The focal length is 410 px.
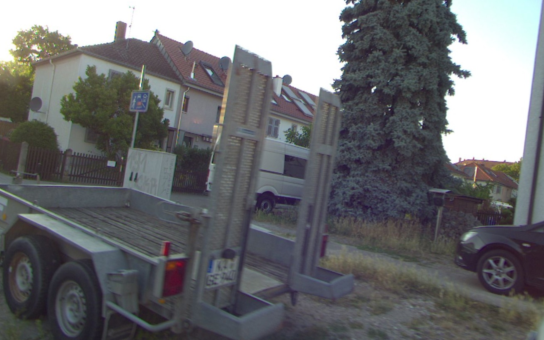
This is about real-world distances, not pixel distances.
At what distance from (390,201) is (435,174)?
186 centimetres

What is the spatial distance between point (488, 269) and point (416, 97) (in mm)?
6054

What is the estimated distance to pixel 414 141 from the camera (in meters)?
10.3

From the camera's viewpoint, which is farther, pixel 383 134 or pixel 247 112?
pixel 383 134

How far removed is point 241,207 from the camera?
297 centimetres

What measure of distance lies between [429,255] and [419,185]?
8.55 feet

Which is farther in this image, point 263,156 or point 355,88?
point 355,88

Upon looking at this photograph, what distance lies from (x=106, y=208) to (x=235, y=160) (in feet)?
11.3

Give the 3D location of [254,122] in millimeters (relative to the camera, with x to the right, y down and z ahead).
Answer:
(-121, -327, 2955)

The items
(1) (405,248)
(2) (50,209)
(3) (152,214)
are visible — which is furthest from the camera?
(1) (405,248)

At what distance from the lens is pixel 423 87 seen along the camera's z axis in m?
10.7

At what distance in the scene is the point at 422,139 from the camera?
10.8 meters

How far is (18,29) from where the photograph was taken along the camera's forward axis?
2029 inches

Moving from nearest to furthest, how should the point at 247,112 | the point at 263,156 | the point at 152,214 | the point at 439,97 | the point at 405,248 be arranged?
the point at 247,112 < the point at 263,156 < the point at 152,214 < the point at 405,248 < the point at 439,97

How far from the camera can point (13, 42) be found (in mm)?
50878

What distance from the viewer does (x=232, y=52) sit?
8.77 feet

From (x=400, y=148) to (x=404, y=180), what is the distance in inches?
40.0

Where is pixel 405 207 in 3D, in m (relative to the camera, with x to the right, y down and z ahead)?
(3.33, 0.90, 9.95)

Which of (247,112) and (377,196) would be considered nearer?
(247,112)

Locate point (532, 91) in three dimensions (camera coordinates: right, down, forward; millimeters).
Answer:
(5414, -1584, 8137)

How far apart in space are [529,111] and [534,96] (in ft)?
1.03

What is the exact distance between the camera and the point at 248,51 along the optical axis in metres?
2.77

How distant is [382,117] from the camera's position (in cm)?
1116
